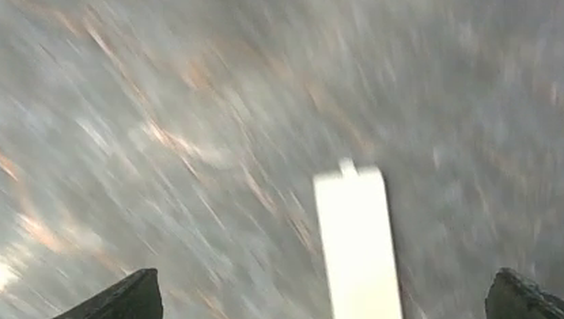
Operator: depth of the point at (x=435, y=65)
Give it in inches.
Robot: 7.6 inches.
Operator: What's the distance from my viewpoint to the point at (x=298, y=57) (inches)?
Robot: 8.2 inches.
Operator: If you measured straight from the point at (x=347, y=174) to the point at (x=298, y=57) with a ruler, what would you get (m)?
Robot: 0.044 meters.
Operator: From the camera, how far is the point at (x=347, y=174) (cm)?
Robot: 20.3 centimeters.
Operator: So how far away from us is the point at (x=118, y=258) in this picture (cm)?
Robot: 23.0 centimeters.
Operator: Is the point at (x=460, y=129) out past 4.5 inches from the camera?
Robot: Yes.
